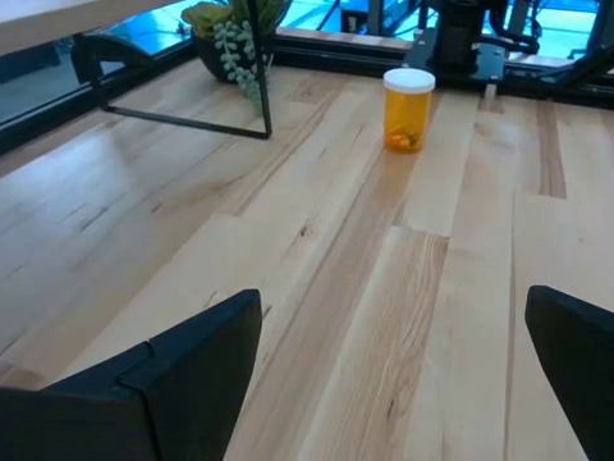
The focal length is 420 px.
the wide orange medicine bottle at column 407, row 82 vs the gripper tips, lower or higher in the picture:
higher
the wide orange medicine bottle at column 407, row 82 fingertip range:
0.294m
